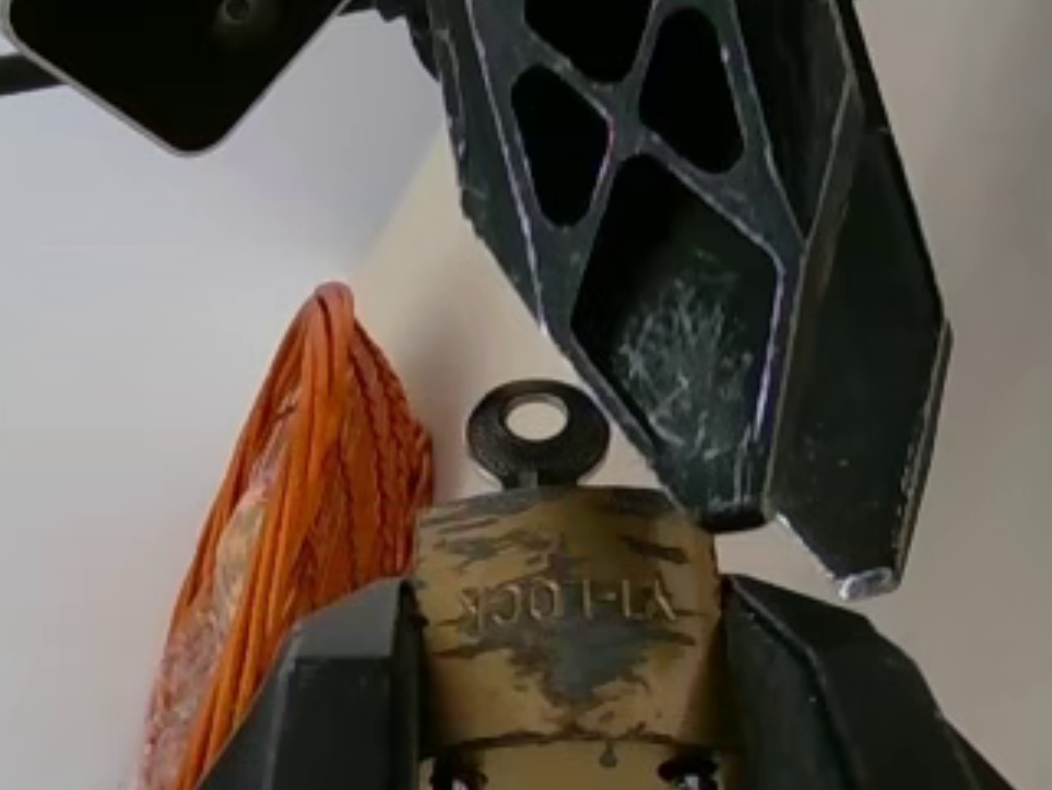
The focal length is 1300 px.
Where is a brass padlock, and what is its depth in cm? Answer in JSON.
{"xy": [565, 594], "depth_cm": 9.4}
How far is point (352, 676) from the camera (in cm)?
8.1
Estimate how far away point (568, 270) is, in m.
0.090
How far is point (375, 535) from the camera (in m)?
0.512
